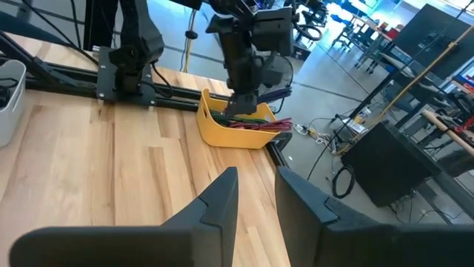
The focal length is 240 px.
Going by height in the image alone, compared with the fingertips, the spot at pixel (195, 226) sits lower.
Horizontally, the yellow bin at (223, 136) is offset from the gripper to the left.
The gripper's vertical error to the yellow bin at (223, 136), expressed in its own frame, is 0.143 metres down.
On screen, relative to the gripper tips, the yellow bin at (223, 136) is higher.
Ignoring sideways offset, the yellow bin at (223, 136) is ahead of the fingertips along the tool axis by 0.421 metres.
